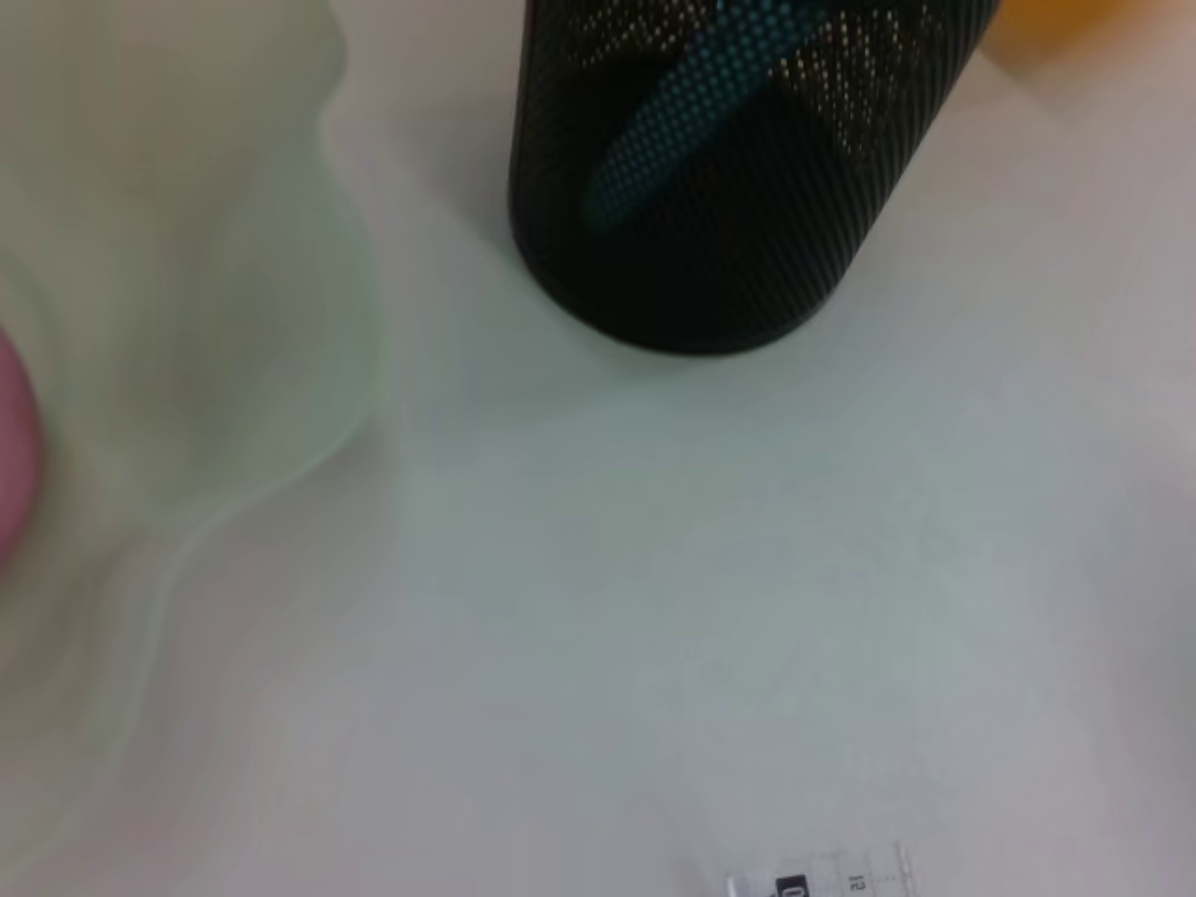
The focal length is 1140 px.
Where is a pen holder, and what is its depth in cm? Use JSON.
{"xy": [748, 187], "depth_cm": 20.9}
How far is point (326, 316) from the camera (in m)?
0.240
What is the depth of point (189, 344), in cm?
23.2
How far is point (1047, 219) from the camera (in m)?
0.278
